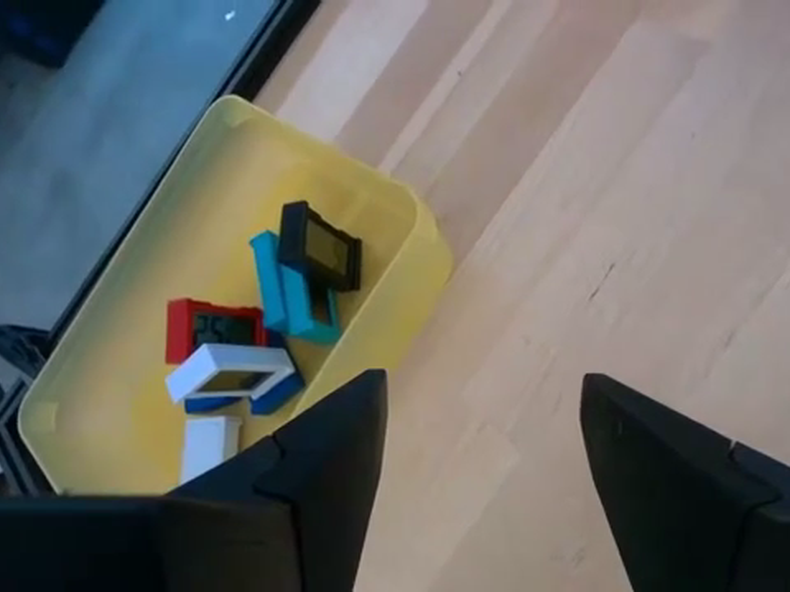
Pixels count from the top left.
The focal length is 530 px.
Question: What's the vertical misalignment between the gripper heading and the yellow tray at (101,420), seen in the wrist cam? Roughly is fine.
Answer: 6 inches down

